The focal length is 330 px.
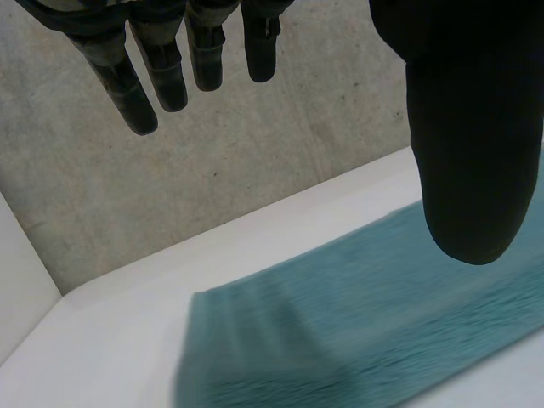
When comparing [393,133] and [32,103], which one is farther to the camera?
[393,133]

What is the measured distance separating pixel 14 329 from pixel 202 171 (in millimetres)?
385

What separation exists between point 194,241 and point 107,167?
0.699ft

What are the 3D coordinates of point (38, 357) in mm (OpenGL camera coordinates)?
(-287, -185, -405)

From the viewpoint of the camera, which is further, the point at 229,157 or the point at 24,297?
the point at 229,157

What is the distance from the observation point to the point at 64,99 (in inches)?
23.03

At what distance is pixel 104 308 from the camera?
0.475m

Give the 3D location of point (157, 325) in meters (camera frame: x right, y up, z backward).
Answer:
(-0.129, -0.132, -0.371)

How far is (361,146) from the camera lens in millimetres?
729

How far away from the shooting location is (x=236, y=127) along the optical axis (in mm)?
661

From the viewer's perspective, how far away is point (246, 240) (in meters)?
0.562

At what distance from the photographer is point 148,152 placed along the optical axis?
0.631m

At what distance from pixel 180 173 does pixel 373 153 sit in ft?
1.363

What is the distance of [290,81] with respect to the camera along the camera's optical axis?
0.669m

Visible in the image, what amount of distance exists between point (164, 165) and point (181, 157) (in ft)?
0.116

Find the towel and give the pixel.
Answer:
(357, 332)

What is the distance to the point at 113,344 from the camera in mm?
364
